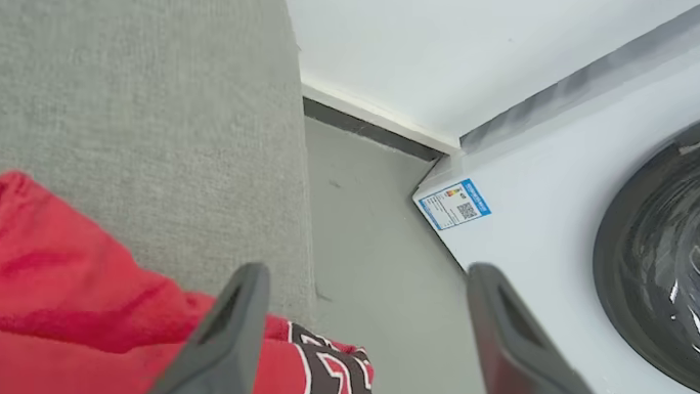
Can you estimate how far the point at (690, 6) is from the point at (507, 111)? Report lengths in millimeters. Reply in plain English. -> The distance of the point at (507, 111) from the point at (690, 6) is about 283 millimetres.
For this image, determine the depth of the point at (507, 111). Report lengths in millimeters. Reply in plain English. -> Seen from the camera, the point at (507, 111) lies at a depth of 847 millimetres.
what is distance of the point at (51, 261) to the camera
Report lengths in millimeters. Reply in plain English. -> Along the camera's viewing axis, the point at (51, 261) is 150 millimetres out.
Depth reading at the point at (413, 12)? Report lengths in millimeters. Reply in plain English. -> Along the camera's viewing axis, the point at (413, 12) is 625 millimetres out.
